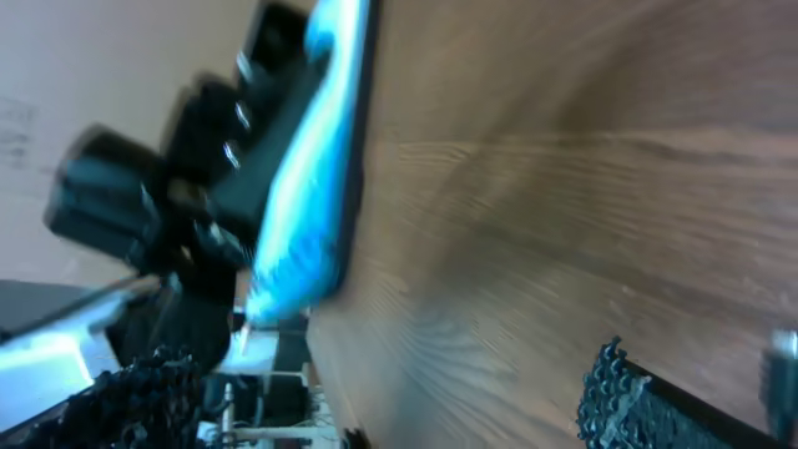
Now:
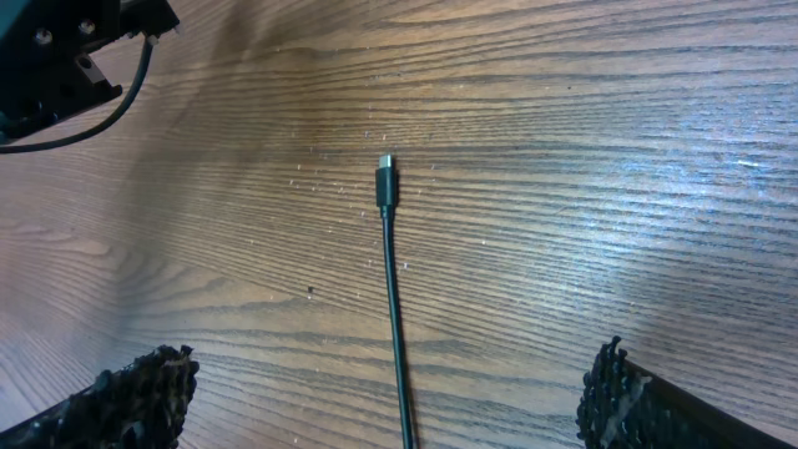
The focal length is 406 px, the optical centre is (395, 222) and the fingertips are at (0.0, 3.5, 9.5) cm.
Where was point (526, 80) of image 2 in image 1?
out of view
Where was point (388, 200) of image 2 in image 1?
[787, 408]
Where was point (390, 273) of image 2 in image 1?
out of view
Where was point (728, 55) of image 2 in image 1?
out of view
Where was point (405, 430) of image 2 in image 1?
out of view
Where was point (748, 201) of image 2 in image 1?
out of view
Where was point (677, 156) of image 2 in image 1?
out of view
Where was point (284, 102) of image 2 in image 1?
[614, 204]
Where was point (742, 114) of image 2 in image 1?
out of view
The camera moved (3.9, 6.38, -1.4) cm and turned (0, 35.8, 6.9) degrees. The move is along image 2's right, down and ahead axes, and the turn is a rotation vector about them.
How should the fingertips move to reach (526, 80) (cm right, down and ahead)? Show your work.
In image 1: out of view, so can't triangulate
Estimated depth ≈ 18.1 cm
Right of the camera = (x - centre x) * depth / focal length = (526 - 395) * 18.1 / 406 = 5.8 cm
Down from the camera = (y - centre y) * depth / focal length = (80 - 222) * 18.1 / 406 = -6.3 cm
Offset = (right, down, depth) - fingertips = (5.8, -6.3, 18.1) - (0.0, 3.5, 9.5) = (5.8, -9.8, 8.6) cm
Is that point where the fingertips would close? no
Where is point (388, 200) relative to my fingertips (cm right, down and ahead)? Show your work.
In image 1: (787, 408)
Lens distortion: small
With the camera's turn undone = (787, 408) rotated by (0, -35.8, -6.9) degrees = (466, 334)
Disparity in y = 334 - 200 = 134 px
Pixels from centre = 334 - 222 = 112 px
Depth = (focal length * move down - pixels from centre * move ahead) / disparity = (406 * 6.38 - 112 * (-1.4)) / 134 = (2590.28 - (-156.8)) / 134 = 2747.08 / 134 = 20.5 cm
Right of the camera = (x - centre x) * depth / focal length = (388 - 395) * 20.5 / 406 = -0.4 cm
Down from the camera = (y - centre y) * depth / focal length = (200 - 222) * 20.5 / 406 = -1.1 cm
Offset = (right, down, depth) - fingertips = (-0.4, -1.1, 20.5) - (0.0, 3.5, 9.5) = (-0.4, -4.6, 11.0) cm
Is that point where the fingertips would close? no
